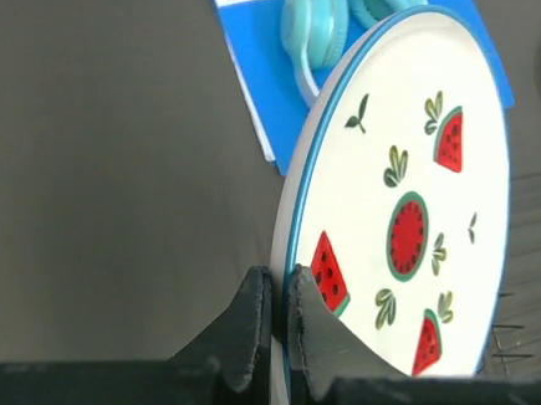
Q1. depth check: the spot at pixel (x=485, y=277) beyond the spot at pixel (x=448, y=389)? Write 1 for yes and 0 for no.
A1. 1

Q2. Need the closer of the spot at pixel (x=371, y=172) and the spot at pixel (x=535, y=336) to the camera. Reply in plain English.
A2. It looks like the spot at pixel (x=371, y=172) is nearer.

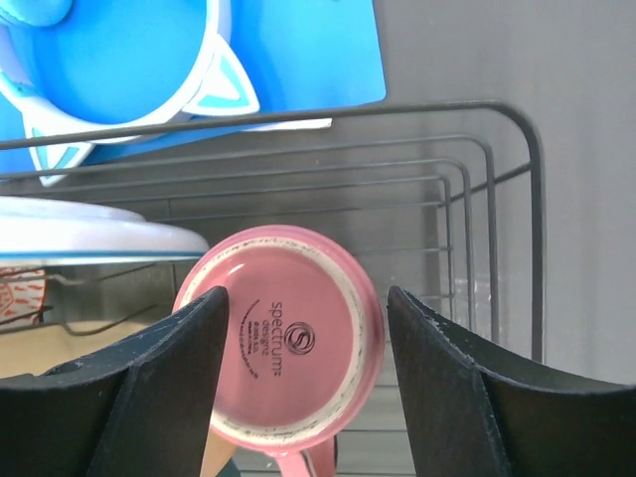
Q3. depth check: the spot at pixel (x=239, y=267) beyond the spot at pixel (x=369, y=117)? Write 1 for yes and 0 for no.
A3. 0

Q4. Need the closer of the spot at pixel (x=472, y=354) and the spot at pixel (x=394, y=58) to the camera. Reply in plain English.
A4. It looks like the spot at pixel (x=472, y=354) is nearer.

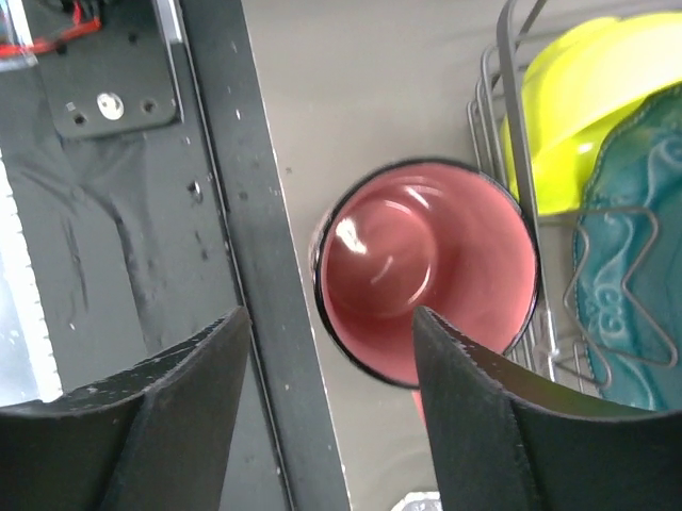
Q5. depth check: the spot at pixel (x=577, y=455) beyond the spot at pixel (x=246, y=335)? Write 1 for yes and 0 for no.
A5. 0

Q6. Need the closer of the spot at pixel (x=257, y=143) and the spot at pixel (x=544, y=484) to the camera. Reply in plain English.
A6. It looks like the spot at pixel (x=544, y=484) is nearer.

